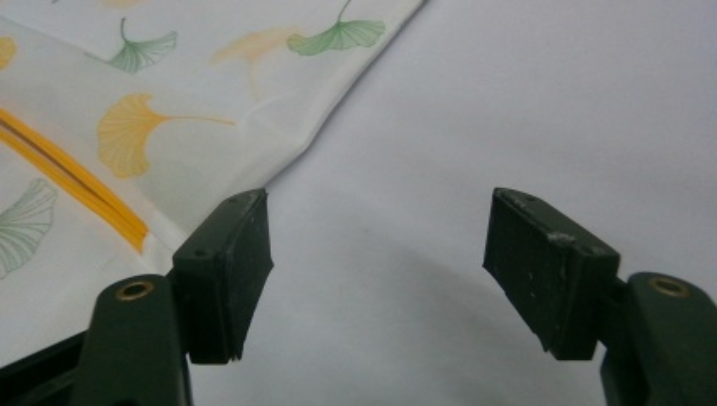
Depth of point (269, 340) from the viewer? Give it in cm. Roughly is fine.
15 cm
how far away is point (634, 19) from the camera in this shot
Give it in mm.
197 mm
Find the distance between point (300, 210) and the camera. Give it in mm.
173 mm
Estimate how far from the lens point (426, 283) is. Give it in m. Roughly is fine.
0.15 m
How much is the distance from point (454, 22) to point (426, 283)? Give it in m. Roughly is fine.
0.16 m
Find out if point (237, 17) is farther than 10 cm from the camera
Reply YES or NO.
YES
